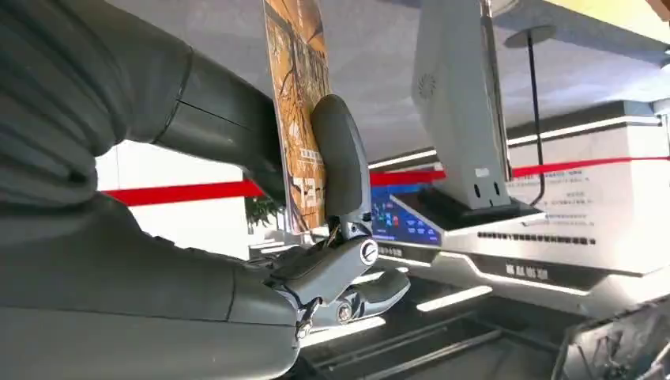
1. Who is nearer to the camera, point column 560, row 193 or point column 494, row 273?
Of point column 560, row 193 and point column 494, row 273, the shallower in depth is point column 560, row 193.
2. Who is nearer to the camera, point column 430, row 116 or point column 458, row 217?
Of point column 430, row 116 and point column 458, row 217, the shallower in depth is point column 458, row 217.
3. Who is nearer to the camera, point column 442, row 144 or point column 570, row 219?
Of point column 442, row 144 and point column 570, row 219, the shallower in depth is point column 442, row 144.
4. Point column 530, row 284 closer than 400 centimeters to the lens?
nope
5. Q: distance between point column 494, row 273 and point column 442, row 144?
The real-world distance between point column 494, row 273 and point column 442, row 144 is approximately 546 centimeters.
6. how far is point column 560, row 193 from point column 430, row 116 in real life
Point column 430, row 116 and point column 560, row 193 sit about 459 centimeters from each other.
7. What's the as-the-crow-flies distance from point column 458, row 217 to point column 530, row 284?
In the real scene, point column 458, row 217 and point column 530, row 284 are separated by 518 centimeters, point to point.
